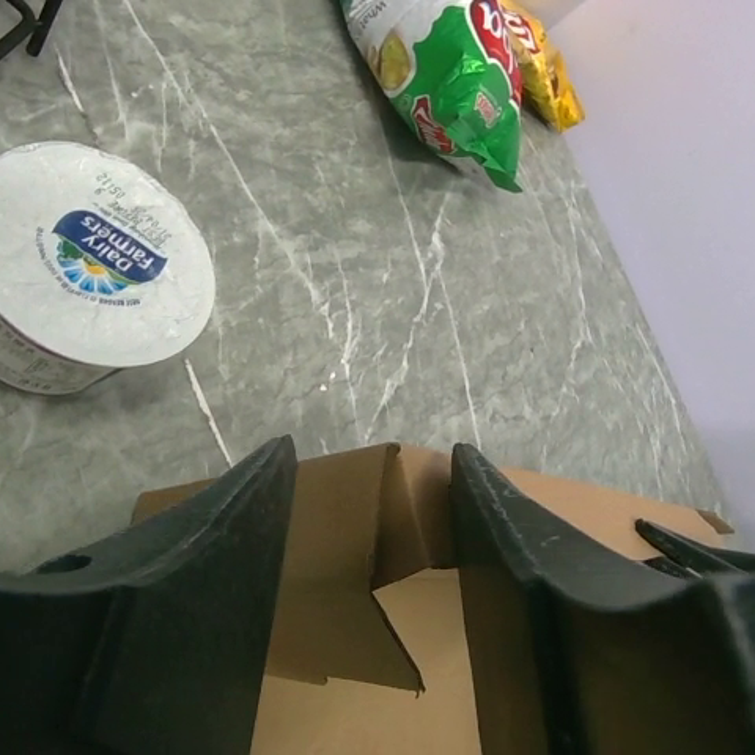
If the gripper's shell got scuffed by the yogurt cup, which side, right or left in the camera's view, would the scuff least likely be on?
A. left
B. right
Answer: B. right
Is the yogurt cup closest to the left or right edge of the photo?
A. left
B. right
Answer: A. left
